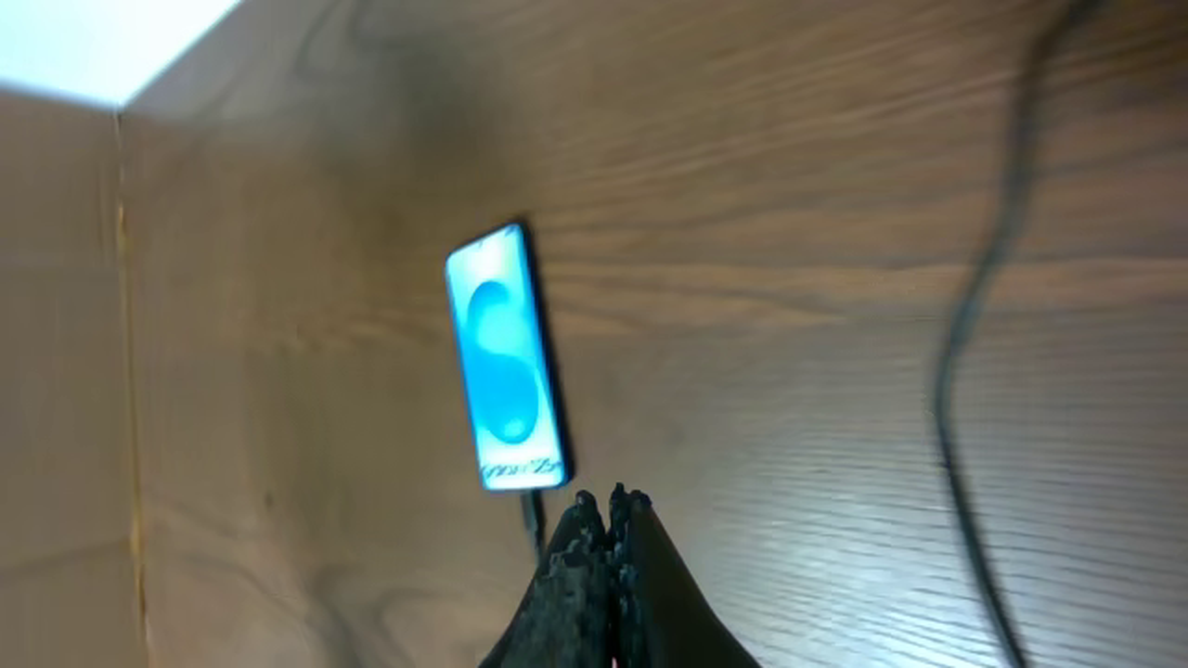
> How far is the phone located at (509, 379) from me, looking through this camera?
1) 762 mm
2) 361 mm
2
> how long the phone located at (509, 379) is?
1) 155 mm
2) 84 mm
1
